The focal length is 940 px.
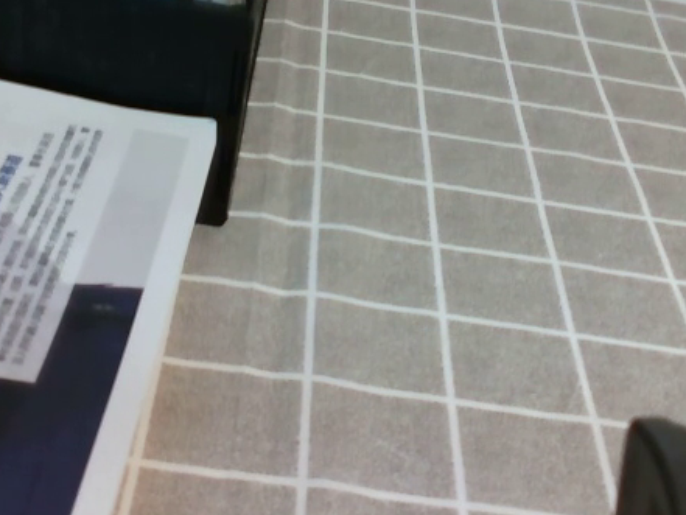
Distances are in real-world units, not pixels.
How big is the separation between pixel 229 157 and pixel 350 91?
4.99 inches

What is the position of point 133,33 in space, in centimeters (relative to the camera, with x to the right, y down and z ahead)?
(-6.9, -7.4, 30.7)

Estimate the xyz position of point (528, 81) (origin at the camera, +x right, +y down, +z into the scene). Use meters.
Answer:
(0.096, -0.092, 0.492)

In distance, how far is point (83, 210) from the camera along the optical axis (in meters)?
0.286

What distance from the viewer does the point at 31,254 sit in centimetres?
26.9

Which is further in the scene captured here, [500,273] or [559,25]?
[559,25]

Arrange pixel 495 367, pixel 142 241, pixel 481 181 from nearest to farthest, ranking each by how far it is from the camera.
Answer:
1. pixel 142 241
2. pixel 495 367
3. pixel 481 181

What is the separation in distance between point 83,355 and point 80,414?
19 mm

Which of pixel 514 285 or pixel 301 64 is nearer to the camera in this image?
pixel 514 285

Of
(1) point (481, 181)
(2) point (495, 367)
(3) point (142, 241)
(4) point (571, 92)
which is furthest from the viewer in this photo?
(4) point (571, 92)

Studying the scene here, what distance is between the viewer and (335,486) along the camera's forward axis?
0.291 metres

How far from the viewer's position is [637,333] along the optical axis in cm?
37.0

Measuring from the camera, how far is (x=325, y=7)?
0.511 m

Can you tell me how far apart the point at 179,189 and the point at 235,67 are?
0.047 metres

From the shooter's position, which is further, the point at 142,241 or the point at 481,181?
the point at 481,181

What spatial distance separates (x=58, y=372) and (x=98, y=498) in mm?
39

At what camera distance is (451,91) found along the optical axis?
0.472 m

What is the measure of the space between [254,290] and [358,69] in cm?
17.0

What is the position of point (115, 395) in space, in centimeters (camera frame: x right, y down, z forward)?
(-5.8, 3.5, 24.0)

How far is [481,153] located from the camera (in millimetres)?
437

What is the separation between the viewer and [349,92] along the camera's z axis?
1.484ft

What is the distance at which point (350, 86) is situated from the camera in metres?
0.457

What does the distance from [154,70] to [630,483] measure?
0.240 metres
